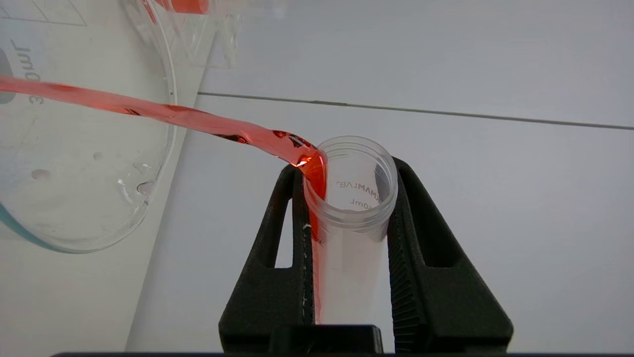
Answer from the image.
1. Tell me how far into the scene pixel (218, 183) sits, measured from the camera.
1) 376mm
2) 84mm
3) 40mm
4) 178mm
1)
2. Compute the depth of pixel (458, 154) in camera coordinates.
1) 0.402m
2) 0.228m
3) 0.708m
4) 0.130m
1)
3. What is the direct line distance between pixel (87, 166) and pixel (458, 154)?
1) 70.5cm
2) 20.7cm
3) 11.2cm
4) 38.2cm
4)
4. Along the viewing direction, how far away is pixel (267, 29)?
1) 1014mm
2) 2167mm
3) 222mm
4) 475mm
4)
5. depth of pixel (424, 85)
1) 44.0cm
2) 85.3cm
1)
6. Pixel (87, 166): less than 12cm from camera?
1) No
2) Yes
1)
